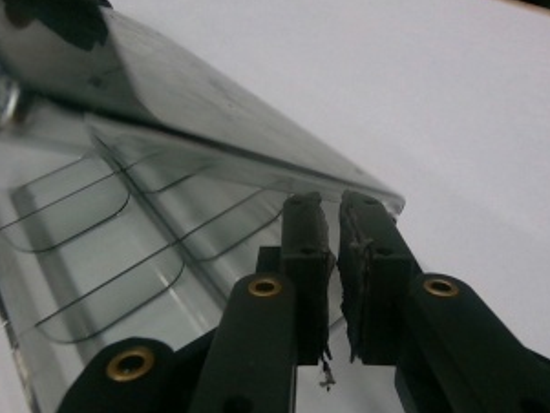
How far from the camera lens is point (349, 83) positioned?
0.945ft

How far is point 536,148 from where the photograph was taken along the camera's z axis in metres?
0.23

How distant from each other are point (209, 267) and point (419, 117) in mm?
166

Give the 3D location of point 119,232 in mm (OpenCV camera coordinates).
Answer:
(-79, 14, 205)

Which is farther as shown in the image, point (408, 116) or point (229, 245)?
point (408, 116)

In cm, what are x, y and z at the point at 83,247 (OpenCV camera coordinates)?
(-9.5, 2.0, 20.0)

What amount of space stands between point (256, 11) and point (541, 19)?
0.26 meters

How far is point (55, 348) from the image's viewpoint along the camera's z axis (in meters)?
0.17

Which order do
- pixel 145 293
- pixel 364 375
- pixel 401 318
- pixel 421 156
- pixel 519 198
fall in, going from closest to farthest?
pixel 401 318, pixel 364 375, pixel 145 293, pixel 519 198, pixel 421 156

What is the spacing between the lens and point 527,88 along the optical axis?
27.0 cm

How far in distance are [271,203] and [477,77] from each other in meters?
0.19

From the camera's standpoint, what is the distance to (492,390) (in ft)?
0.16

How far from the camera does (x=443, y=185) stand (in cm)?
21.3

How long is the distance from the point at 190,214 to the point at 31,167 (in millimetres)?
116

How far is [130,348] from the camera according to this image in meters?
0.06

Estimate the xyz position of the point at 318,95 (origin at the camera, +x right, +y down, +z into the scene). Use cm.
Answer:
(3.1, -7.8, 28.0)

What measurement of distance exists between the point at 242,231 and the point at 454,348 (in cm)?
15.0

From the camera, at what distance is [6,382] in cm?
16.0

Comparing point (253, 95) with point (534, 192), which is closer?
point (534, 192)

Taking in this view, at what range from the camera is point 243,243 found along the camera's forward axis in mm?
195

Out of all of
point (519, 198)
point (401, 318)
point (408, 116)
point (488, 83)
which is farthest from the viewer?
point (488, 83)
